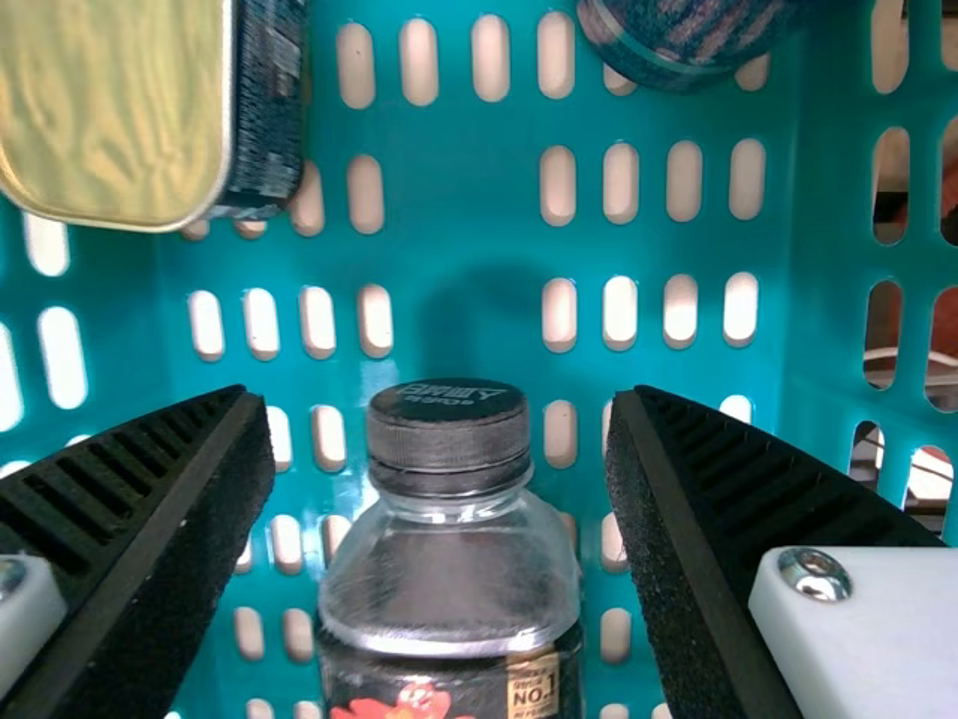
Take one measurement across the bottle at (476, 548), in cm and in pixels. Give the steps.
Real size ≈ 5.8 cm
Opposite edges: (339, 548), (572, 548)
Size in pixels = 572 − 339 = 233 px
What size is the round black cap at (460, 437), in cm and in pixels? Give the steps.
Real size ≈ 3.8 cm
Opposite edges: (367, 437), (529, 437)
Size in pixels = 529 − 367 = 162 px
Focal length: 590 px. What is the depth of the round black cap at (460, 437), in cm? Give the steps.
Distance from the camera = focal length × real size ÷ size in pixels = 590 × 3.8 ÷ 162 = 13.8 cm
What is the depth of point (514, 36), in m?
0.160
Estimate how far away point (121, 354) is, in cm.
16.6
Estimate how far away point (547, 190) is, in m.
0.168
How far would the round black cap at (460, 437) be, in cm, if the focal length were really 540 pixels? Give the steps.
Distance from the camera = focal length × real size ÷ size in pixels = 540 × 3.8 ÷ 162 = 12.7 cm
